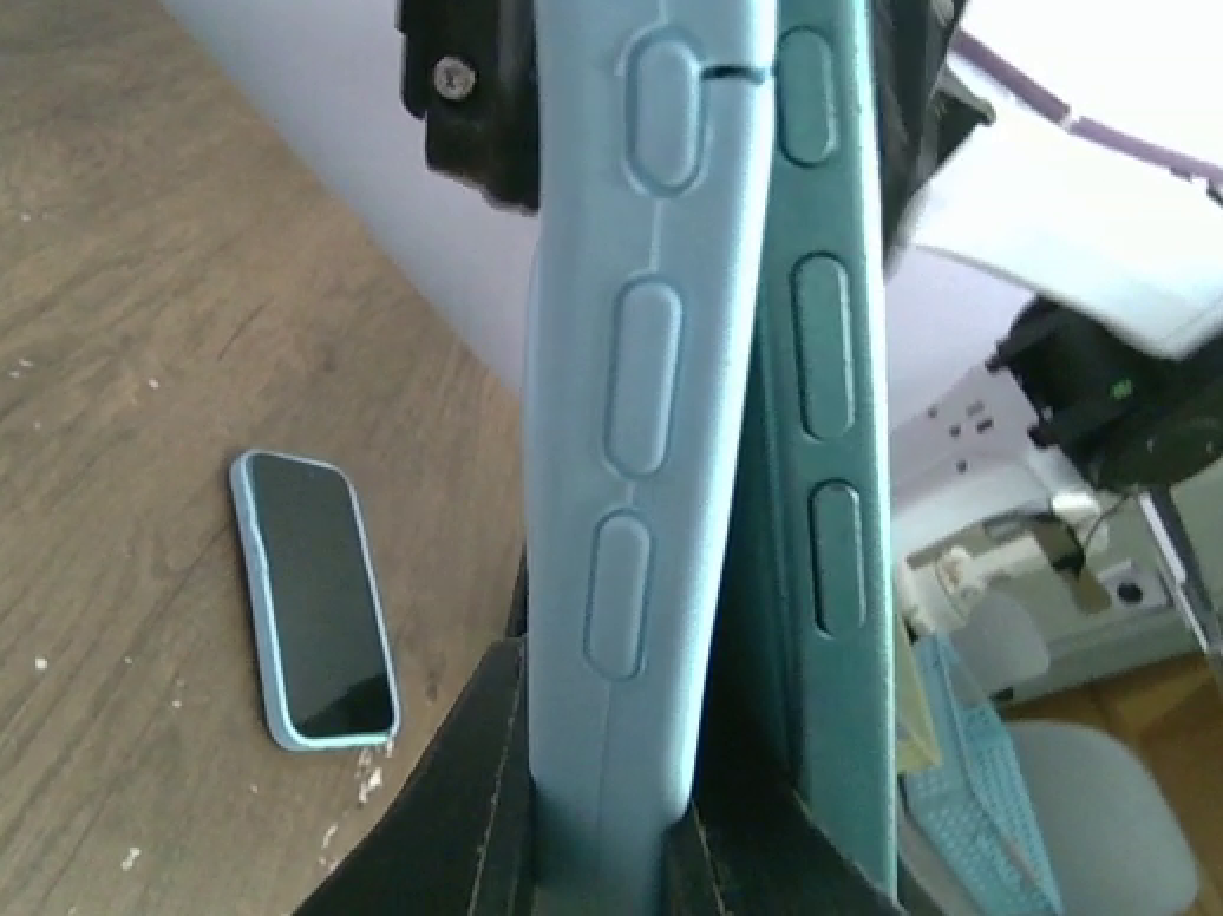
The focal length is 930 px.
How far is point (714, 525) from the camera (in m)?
0.054
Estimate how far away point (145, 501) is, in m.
0.420
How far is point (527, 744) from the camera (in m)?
0.072
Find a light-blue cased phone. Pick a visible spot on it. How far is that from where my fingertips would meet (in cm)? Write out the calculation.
Where the fingertips would meet: pixel (591, 694), depth: about 9.5 cm
Light-blue cased phone: pixel (317, 607), depth: about 45.5 cm
Ahead = object depth - fingertip depth = 45.5 - 9.5 = 36.0 cm
Right of the fingertips: about -13.3 cm
Down from the fingertips: about 8.9 cm
Distance = sqrt(ahead^2 + right^2 + down^2) = sqrt(36.0^2 + (-13.3)^2 + 8.9^2) = 39.4 cm
